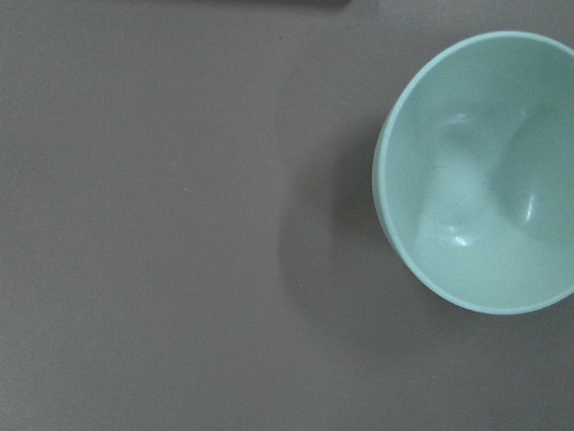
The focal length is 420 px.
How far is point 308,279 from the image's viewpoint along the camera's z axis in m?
0.245

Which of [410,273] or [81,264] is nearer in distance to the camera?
[81,264]

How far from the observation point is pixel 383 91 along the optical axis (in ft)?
0.805

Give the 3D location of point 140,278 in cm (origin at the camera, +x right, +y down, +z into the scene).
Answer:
(-8.1, 3.4, 23.1)

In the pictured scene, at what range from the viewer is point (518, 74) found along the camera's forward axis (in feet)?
0.719

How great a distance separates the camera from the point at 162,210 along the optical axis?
0.231m

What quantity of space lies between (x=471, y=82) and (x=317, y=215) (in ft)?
0.359

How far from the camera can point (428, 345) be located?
0.845 ft

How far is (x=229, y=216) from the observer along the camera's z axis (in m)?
0.236

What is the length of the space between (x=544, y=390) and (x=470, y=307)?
12.8cm

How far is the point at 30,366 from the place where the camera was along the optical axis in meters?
0.225

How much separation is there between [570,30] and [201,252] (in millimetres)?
266

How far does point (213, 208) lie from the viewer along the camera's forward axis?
23.5 cm

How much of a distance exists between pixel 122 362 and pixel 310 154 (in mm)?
157

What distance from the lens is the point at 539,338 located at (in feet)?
0.880

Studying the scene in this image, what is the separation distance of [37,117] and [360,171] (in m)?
0.179

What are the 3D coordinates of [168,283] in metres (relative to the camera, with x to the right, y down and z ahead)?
(-0.067, 0.036, 0.233)

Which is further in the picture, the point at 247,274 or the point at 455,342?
the point at 455,342

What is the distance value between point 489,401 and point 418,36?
231 millimetres

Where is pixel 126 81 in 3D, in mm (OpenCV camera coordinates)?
(-87, -74, 225)
